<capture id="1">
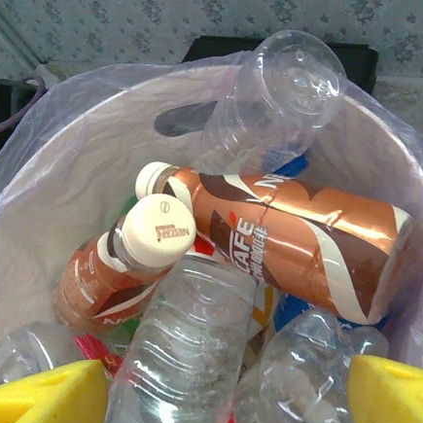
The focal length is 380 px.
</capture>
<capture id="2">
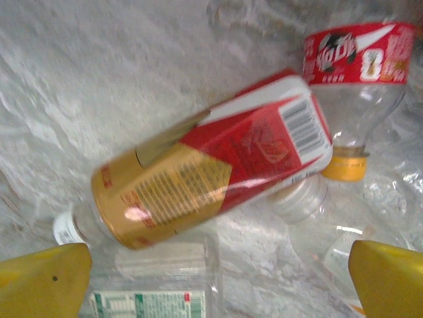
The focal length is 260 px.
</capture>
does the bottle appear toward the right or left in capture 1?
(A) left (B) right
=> A
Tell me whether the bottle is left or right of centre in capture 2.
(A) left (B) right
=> B
